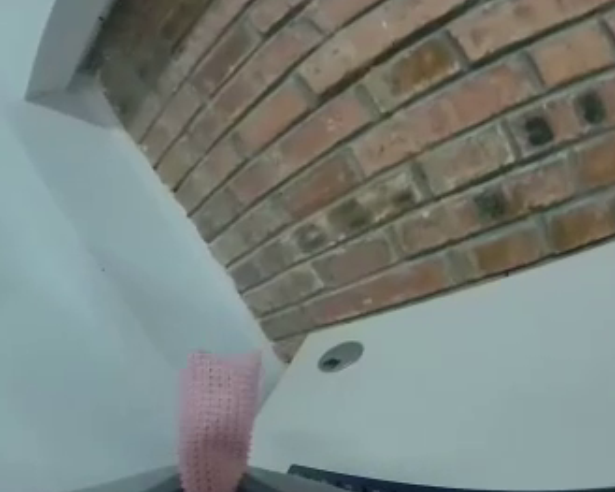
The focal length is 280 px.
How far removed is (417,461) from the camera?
0.18 metres

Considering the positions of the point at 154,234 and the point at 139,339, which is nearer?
the point at 139,339

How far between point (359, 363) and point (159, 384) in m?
0.29

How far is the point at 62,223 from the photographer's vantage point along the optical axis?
338 millimetres

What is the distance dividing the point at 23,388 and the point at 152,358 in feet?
0.65

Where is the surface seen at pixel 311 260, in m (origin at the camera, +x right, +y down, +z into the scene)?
(0.006, 0.023, 0.458)

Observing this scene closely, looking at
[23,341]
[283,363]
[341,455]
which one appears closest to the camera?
[341,455]

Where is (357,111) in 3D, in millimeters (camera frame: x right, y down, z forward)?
(67, -169, 372)

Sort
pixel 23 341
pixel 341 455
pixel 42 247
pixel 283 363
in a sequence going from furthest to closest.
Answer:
pixel 283 363 → pixel 42 247 → pixel 23 341 → pixel 341 455

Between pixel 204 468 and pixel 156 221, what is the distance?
0.48m

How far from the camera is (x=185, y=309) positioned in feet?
1.43

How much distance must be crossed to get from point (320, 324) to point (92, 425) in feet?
1.32

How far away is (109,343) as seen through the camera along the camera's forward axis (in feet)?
1.04

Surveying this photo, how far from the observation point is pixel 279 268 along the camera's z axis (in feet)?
1.58

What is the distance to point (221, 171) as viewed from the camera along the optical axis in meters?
0.46

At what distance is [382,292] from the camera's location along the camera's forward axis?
0.43 meters

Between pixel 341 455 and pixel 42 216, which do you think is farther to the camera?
pixel 42 216

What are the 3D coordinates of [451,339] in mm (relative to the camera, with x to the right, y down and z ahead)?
(163, 93, 304)

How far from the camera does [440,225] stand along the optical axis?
37.9 cm

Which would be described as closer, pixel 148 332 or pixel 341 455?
pixel 341 455

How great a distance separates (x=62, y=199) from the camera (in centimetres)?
35.0

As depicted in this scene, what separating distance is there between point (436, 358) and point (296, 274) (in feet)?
0.83

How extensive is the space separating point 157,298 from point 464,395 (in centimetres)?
42.3
